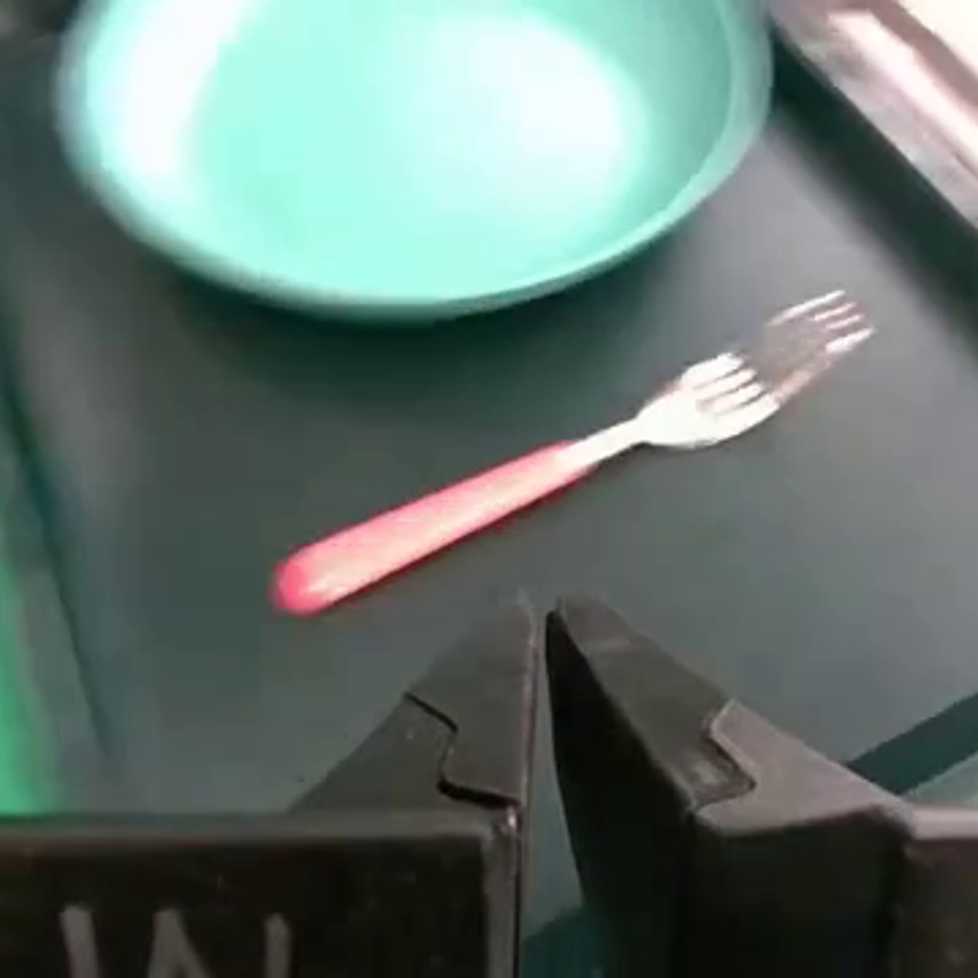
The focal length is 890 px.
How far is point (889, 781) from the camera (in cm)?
23.5
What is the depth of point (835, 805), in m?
0.057
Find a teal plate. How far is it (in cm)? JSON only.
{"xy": [389, 158], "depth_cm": 34.7}
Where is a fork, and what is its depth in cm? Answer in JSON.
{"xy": [740, 384], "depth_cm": 30.4}
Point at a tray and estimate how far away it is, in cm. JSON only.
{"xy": [946, 566], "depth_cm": 27.4}
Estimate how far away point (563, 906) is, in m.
0.233
